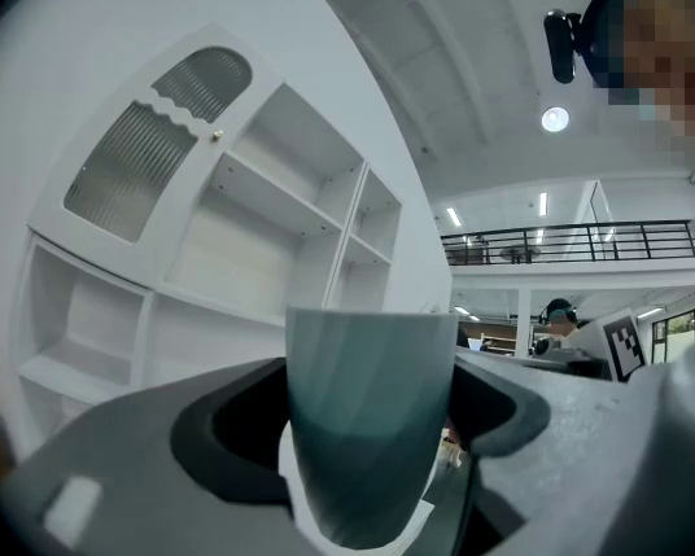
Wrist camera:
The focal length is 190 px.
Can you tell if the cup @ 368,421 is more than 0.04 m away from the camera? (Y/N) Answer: Y
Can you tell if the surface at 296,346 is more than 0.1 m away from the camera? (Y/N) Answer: N
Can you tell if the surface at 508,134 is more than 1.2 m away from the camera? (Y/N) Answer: Y
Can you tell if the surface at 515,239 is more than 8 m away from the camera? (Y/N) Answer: N
